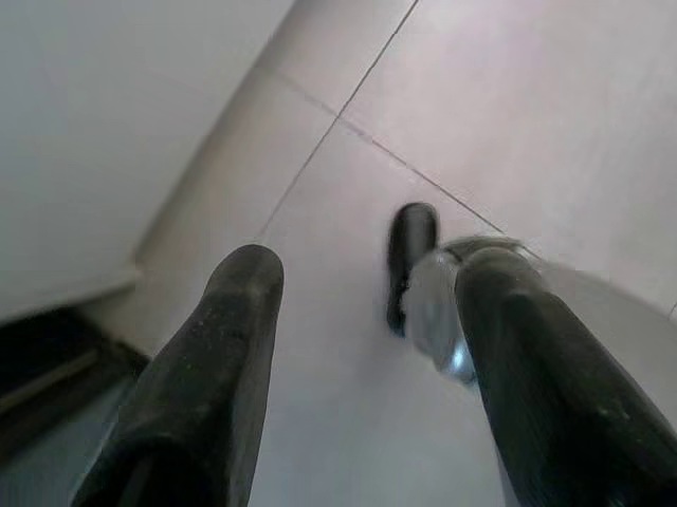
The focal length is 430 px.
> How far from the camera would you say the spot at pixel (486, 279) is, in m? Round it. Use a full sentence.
The estimated depth of the spot at pixel (486, 279) from the camera is 0.09 meters.
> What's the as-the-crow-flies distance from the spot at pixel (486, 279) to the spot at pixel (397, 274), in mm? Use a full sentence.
Measured in 3D, the distance from the spot at pixel (486, 279) to the spot at pixel (397, 274) is 525 millimeters.
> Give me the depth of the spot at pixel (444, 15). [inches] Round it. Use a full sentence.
The range from the camera to the spot at pixel (444, 15) is 24 inches.
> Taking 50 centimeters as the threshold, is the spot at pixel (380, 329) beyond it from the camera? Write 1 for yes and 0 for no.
1
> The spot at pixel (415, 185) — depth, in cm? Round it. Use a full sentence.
Looking through the camera, the spot at pixel (415, 185) is about 62 centimeters away.
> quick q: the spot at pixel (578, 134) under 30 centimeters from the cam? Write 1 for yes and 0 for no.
0
